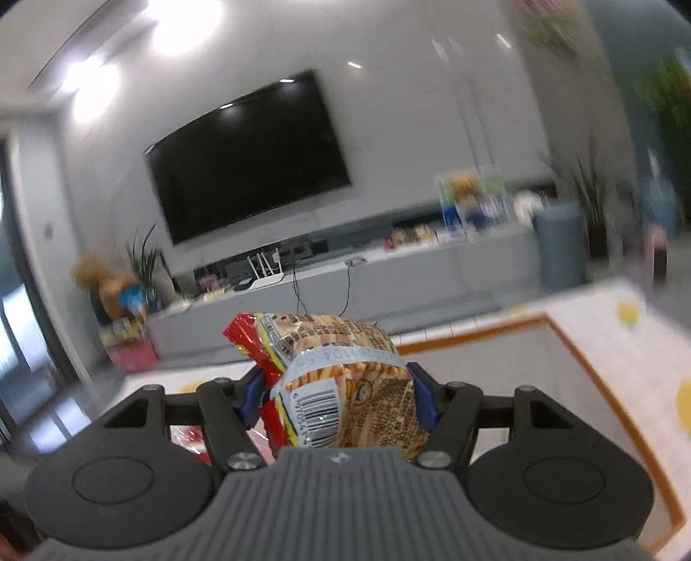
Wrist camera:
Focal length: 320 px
[request] Estimate, in the real 3D scene, the distance from the point at x=413, y=162 to the point at x=253, y=89. Roughly is fine.
[reply] approximately 1.0 metres
[request] What's the 3D distance the point at x=308, y=107 to the point at x=208, y=289? Roughly is fine.
[reply] approximately 1.3 metres
[request] I want to know how far the point at x=208, y=289 is from the camera. Roughly is fine.
[reply] approximately 2.0 metres
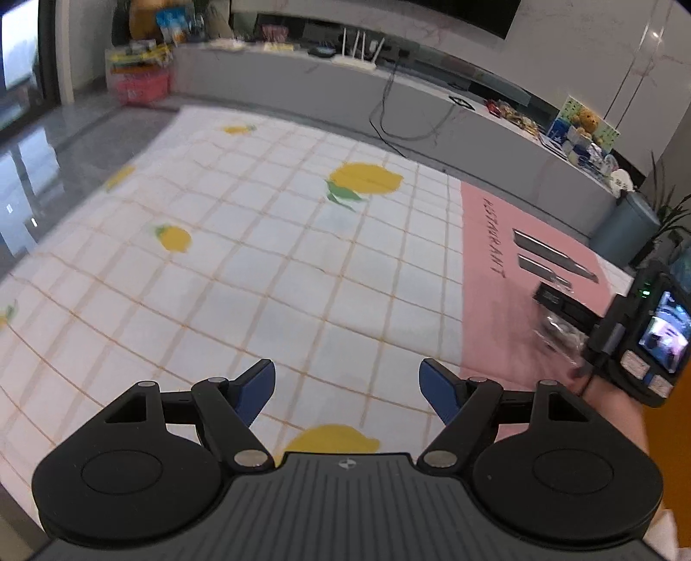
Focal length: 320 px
[request] Estimate, in the real 3D scene, the distance from the point at x=232, y=133 to the point at x=350, y=20. Roughly is fine.
[reply] approximately 1.3 metres
[request] What's the 3D distance the point at x=82, y=364 to the point at x=360, y=323? Roughly is fine.
[reply] approximately 0.2 metres
[request] I want to know how far the point at x=227, y=117 is from the camera. Roughly is fine.
[reply] approximately 0.4 metres
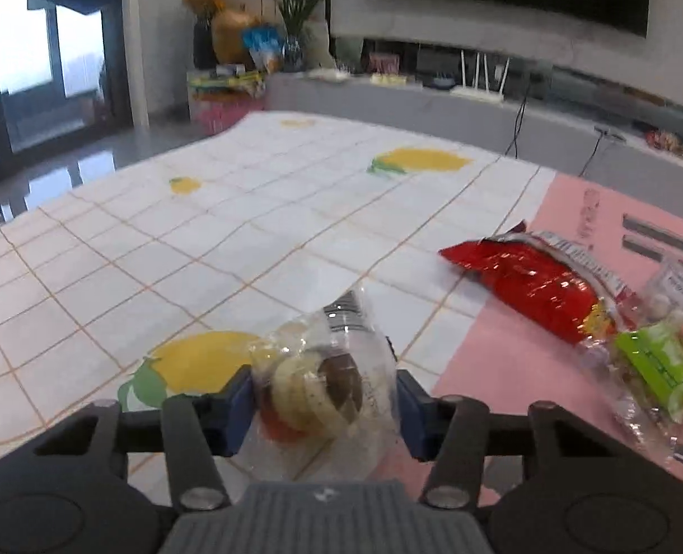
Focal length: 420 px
[request] Estimate, in the real 3D scene, the distance from the point at x=98, y=347 to the point at x=514, y=192. Roughly is fine.
[reply] approximately 0.4 metres
[request] What's the 3D distance the point at x=154, y=132 to the point at x=56, y=71? Roughly is fine.
[reply] approximately 0.8 metres
[request] I want to know how far the point at x=56, y=71 is from the camera. Roughly is fine.
[reply] approximately 1.8 metres
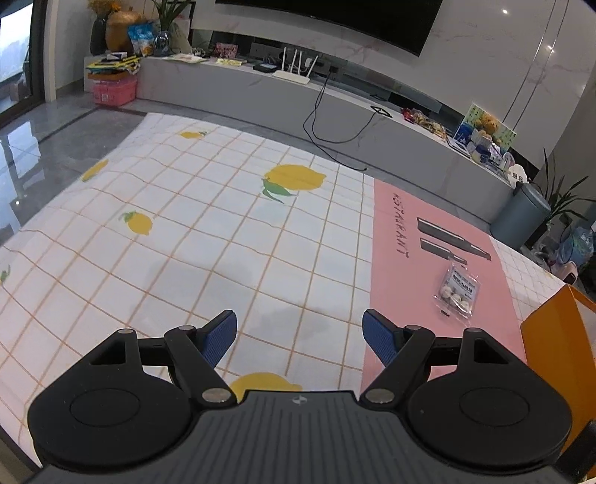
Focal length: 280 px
[request] Estimate, in the real 3D scene, the distance from the point at x=436, y=276 to the point at x=510, y=244. Roughly is fine.
[reply] approximately 1.4 metres
[request] What's the 3D distance the point at x=280, y=90 to the point at x=370, y=142? Roughly is fine.
[reply] approximately 0.5 metres
[request] I want to know how far the point at x=370, y=142 is from the camera. Roughly is fine.
[reply] approximately 1.3 metres
